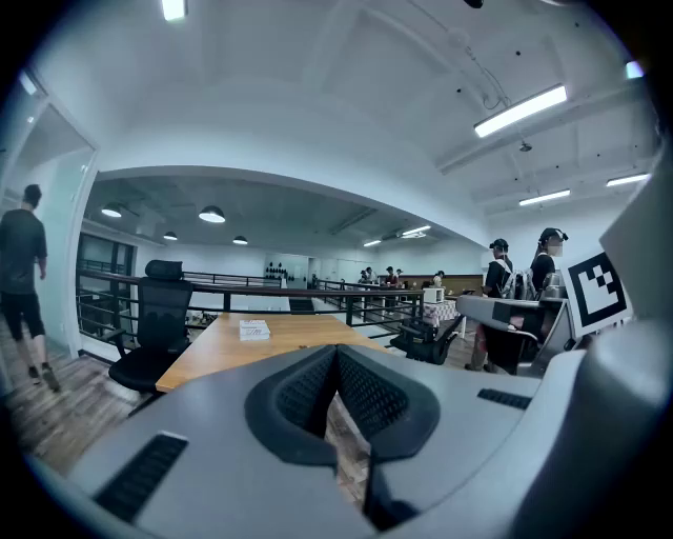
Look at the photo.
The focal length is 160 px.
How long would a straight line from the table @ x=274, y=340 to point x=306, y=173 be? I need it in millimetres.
1865 mm
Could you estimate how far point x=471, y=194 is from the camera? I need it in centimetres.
382.9 cm
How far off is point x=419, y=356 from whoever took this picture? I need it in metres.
1.579 m
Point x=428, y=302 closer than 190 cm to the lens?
no
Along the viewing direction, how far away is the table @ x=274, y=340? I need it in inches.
33.7 in
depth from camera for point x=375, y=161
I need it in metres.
2.272 m
